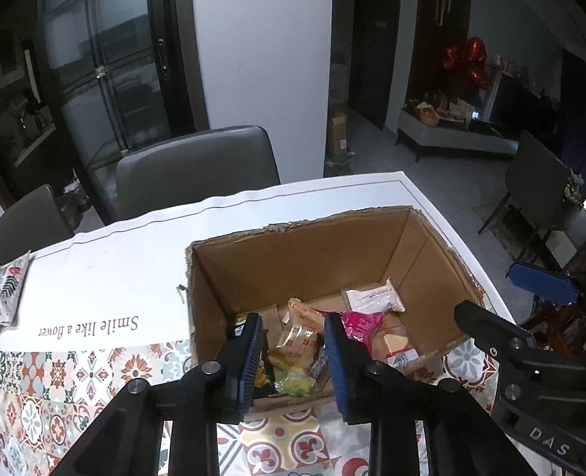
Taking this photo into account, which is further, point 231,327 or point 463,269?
point 231,327

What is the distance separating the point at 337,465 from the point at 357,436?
0.043 meters

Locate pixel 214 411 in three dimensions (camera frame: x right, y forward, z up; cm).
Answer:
(-2.4, 6.2, -5.3)

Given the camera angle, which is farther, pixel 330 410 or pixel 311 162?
pixel 311 162

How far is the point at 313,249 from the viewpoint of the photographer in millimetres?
258

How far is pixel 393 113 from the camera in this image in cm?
224.4

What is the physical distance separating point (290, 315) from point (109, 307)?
31.0cm

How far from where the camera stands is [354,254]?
0.284 m

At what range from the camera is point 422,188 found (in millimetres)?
1790

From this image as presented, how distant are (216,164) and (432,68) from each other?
238.9 cm

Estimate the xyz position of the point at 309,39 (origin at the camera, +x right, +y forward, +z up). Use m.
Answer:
(0.074, 0.892, 0.912)

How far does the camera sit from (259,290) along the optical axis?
0.942ft

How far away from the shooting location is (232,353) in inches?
3.45

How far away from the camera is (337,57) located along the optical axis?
268.7 cm

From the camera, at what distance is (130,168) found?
0.467 meters

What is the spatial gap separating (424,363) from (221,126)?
124.6 cm

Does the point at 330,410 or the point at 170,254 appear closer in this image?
the point at 330,410
